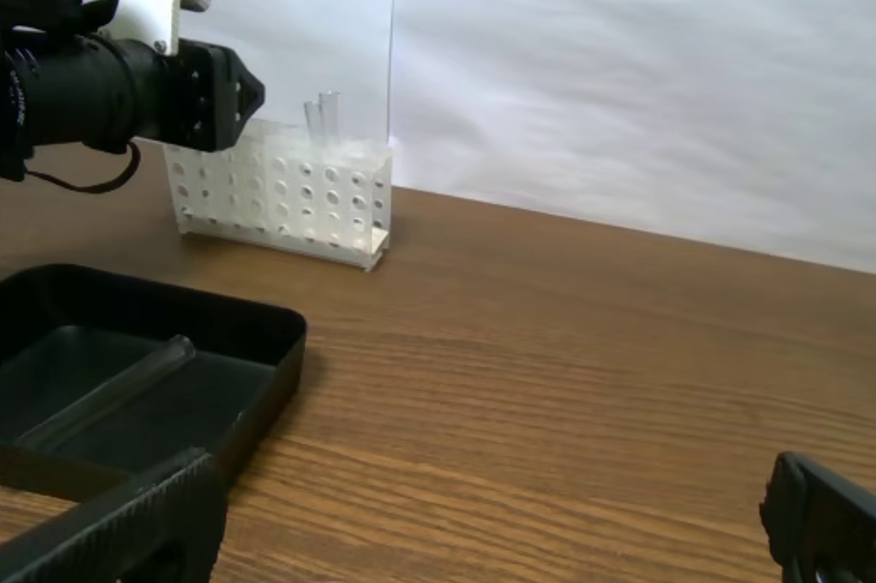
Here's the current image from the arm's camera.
(1) How much is the width of the white perforated plastic rack near (292, 194)?
Solution: Something like 10.4 centimetres.
(2) How long is the white perforated plastic rack near (292, 194) from one end to the other?
Solution: 18.8 centimetres or so.
(3) Compute the norm of the vector from the white perforated plastic rack near (292, 194) to the black rectangular plastic tray near (52, 333).
Solution: Roughly 19.4 centimetres in a straight line.
